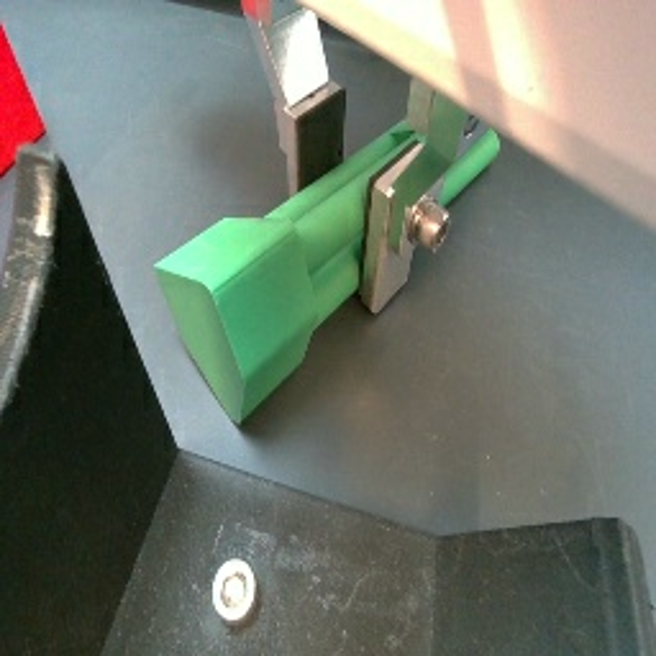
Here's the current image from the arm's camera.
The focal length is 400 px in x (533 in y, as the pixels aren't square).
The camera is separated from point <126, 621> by 3.5 inches.
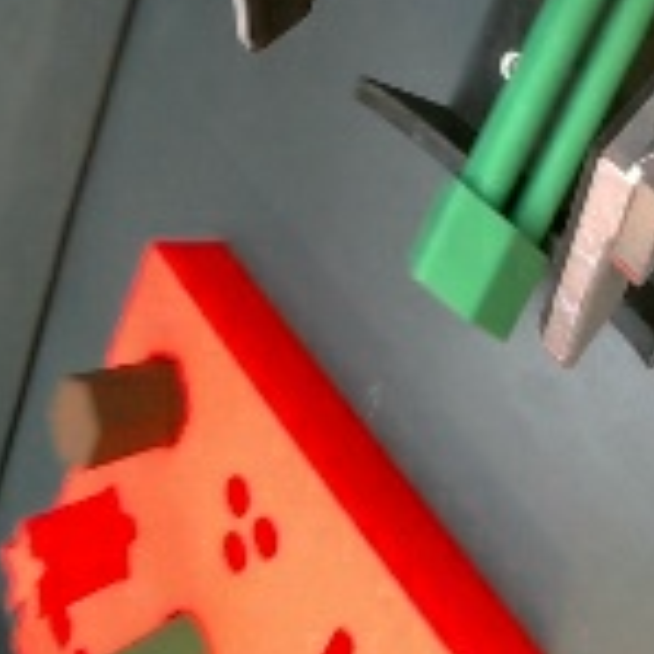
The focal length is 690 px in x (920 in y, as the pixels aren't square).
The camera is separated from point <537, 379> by 11.2 inches.
